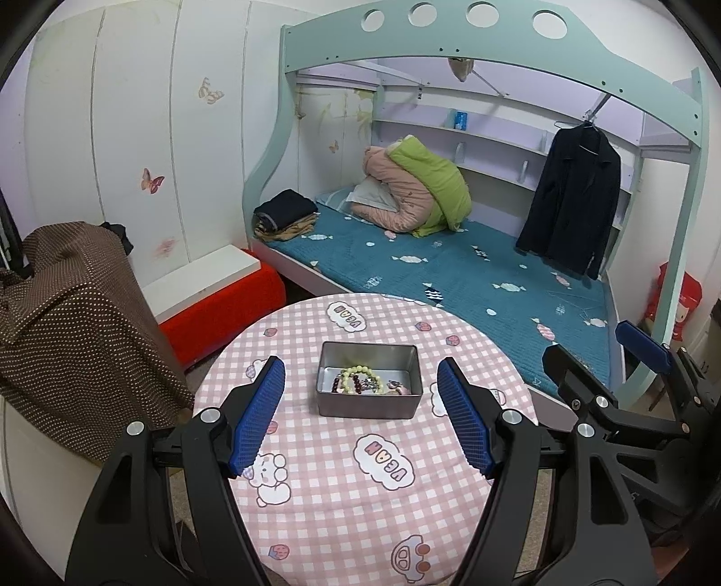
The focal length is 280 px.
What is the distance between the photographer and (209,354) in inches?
46.97

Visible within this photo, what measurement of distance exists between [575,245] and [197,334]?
2.00 m

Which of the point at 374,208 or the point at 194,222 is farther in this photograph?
the point at 374,208

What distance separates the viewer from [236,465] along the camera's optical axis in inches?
2.50

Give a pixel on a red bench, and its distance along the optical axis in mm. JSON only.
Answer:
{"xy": [225, 307], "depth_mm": 1187}

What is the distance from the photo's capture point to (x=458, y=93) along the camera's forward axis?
1.46 metres

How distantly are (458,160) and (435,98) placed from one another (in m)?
0.51

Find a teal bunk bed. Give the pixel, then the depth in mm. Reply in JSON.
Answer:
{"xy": [451, 271], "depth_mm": 1267}

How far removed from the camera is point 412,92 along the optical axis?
162.8cm

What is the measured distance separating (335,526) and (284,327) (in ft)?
1.22

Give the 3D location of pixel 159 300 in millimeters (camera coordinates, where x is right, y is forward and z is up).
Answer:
(-920, 1026, -49)

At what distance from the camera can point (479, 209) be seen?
5.814 feet

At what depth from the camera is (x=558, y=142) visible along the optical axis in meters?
1.03

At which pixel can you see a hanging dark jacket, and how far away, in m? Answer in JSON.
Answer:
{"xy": [572, 203], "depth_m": 1.107}

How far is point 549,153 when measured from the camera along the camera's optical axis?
112.1cm

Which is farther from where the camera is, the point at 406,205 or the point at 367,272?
the point at 406,205

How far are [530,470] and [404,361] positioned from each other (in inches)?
15.57

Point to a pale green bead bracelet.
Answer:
(361, 377)

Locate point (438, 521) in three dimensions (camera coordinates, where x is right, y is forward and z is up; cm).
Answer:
(9.9, 24.8, -29.5)

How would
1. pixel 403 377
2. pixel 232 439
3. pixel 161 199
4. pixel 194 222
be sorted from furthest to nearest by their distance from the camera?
pixel 194 222, pixel 161 199, pixel 403 377, pixel 232 439

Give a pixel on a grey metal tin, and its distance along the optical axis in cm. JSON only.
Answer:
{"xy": [370, 406], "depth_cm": 35.7}

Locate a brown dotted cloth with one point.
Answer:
[68, 316]

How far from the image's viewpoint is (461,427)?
0.281 ft
